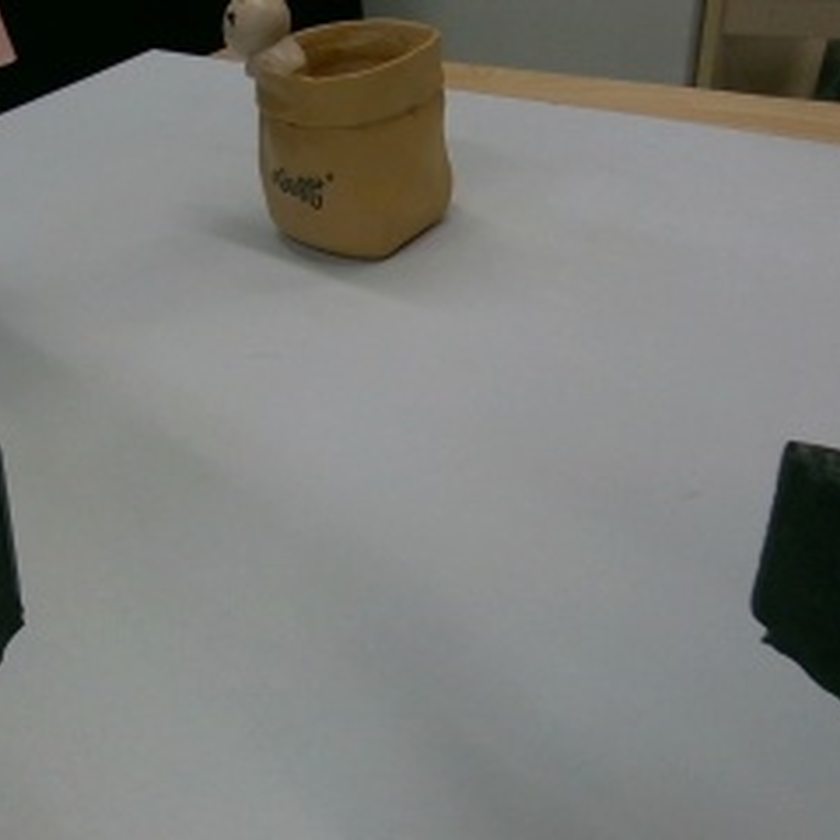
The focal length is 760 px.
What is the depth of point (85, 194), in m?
0.443
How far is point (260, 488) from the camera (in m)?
0.231
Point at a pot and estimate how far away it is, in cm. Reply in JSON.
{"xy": [355, 138], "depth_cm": 29.0}
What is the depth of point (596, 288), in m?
0.279
